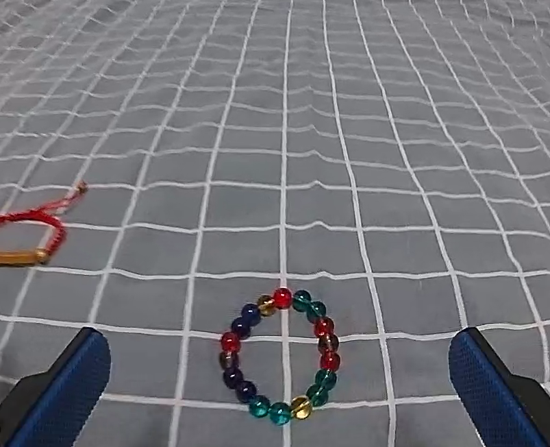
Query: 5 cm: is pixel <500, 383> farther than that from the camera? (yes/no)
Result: Yes.
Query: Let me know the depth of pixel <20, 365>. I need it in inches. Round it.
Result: 7 in.
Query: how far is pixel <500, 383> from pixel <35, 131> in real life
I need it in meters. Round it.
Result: 0.38 m.
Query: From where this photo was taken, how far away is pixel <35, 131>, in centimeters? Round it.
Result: 33 cm.
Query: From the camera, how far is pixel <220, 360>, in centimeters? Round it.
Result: 19 cm.
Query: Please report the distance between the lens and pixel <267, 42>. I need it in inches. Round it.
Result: 19 in.
